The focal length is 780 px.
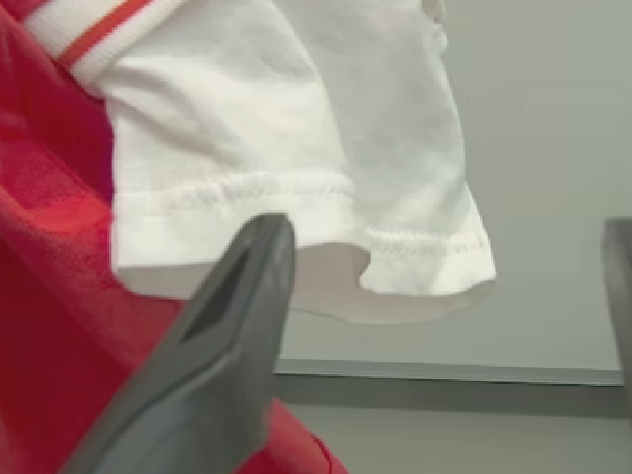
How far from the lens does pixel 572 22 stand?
65.9 centimetres

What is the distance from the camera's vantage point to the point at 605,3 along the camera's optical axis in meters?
0.645

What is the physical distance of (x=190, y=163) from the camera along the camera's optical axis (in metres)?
0.162

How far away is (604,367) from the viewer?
0.801 meters

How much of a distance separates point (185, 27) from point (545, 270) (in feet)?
2.198

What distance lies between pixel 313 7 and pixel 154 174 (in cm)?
4.9

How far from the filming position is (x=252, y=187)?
16.0 cm

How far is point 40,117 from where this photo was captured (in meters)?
0.166

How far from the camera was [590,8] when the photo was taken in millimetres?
650

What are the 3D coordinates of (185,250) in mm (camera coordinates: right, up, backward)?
(-25, -3, -159)

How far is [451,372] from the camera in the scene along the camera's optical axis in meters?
0.851

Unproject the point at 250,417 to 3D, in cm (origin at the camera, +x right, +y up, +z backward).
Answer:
(-0.7, -2.1, -9.5)

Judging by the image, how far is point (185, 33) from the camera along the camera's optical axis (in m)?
0.162

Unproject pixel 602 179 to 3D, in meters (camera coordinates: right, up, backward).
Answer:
(0.275, 0.054, -0.716)

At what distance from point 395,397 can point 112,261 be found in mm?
802

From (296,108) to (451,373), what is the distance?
72.6 cm
